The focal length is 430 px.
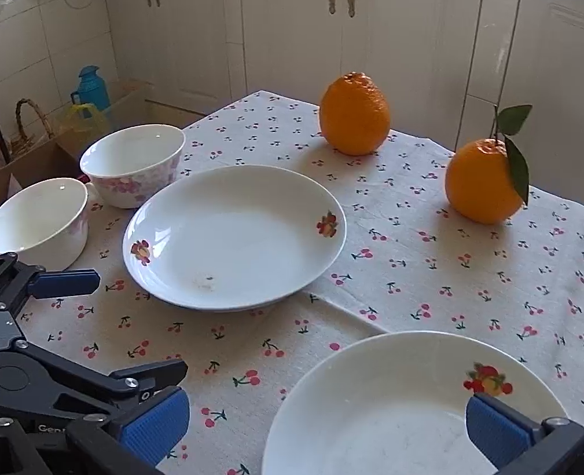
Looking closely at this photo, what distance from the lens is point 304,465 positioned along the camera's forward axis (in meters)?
0.21

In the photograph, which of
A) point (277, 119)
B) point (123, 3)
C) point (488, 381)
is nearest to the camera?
point (488, 381)

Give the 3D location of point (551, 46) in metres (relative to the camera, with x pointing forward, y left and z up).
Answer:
(0.770, -0.559, 0.452)

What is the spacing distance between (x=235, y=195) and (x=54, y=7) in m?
1.71

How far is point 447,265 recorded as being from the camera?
354 millimetres

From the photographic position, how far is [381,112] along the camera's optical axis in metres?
0.45

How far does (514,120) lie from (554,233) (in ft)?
0.47

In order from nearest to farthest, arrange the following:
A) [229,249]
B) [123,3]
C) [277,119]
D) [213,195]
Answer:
[229,249] < [213,195] < [277,119] < [123,3]

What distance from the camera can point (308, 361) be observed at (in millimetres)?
285

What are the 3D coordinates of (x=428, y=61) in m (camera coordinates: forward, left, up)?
(0.997, -0.332, 0.458)

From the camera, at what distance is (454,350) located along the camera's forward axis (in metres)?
0.25

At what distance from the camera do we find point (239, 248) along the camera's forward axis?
1.220ft

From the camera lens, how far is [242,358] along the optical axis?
0.29 metres

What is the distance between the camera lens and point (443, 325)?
1.002 ft

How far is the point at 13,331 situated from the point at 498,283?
356 mm

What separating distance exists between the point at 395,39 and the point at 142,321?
0.99 m

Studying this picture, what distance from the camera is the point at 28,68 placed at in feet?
4.89

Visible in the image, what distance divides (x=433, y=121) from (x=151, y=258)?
944 mm

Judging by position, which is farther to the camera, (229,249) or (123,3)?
(123,3)

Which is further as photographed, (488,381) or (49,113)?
(49,113)

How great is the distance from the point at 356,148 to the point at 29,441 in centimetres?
44.2

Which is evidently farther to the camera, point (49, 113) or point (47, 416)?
point (49, 113)

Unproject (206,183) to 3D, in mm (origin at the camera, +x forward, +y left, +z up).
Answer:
(408, 82, 53)
